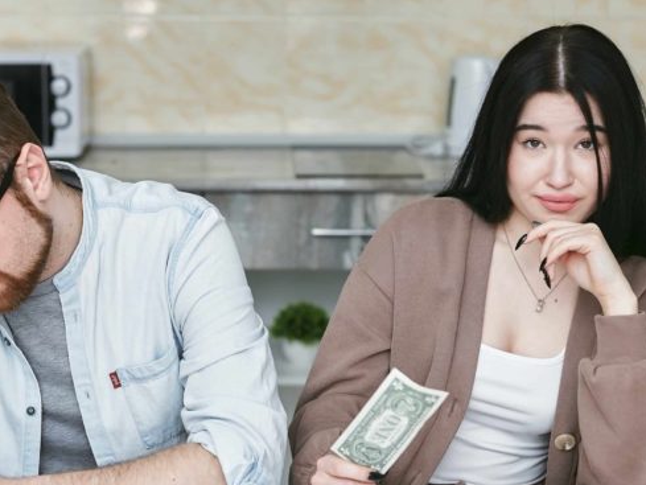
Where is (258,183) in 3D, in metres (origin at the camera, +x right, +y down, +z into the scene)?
(-0.16, -0.15, 3.49)

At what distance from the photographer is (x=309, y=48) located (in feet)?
13.3

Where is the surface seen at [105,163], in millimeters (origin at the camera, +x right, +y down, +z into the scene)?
(-590, -215, 3732)

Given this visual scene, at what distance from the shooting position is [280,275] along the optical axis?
4.04 metres

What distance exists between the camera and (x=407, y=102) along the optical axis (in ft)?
13.4

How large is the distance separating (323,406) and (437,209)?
1.30 feet

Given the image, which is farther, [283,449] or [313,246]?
[313,246]

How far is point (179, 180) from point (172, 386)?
61.1 inches

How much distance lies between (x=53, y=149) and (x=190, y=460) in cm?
209

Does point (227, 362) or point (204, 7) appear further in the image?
point (204, 7)

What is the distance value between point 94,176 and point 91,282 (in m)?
0.18

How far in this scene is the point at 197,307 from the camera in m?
1.93

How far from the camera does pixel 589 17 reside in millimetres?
4094

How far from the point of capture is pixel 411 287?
2177mm

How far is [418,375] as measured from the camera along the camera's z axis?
2164mm

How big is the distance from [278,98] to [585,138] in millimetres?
2025

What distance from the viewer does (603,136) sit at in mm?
2136

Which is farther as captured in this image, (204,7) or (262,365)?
(204,7)

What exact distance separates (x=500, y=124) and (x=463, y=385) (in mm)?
409

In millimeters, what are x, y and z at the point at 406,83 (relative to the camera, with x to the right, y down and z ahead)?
(243, -464, 4086)

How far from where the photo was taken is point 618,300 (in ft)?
6.63
